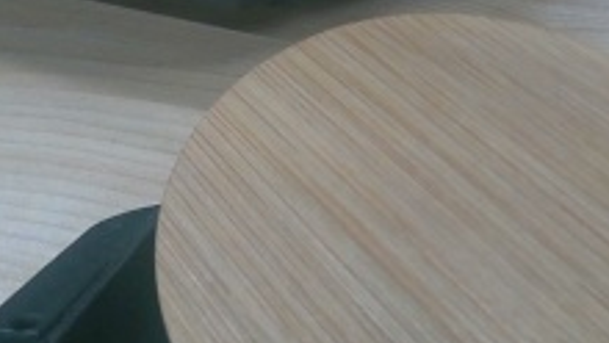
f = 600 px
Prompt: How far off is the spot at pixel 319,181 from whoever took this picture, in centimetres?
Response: Approximately 6.3 centimeters.

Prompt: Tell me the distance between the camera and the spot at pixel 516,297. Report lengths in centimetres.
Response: Approximately 5.6 centimeters.

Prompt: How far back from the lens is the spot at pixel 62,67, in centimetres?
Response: Approximately 20.2 centimeters.

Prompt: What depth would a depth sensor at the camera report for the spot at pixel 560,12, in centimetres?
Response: Approximately 20.6 centimeters.

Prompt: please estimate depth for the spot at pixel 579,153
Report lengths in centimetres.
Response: Approximately 6.6 centimeters.

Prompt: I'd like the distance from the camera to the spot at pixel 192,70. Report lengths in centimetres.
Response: Approximately 19.8 centimeters.

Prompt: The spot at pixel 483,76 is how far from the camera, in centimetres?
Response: Approximately 7.4 centimeters.

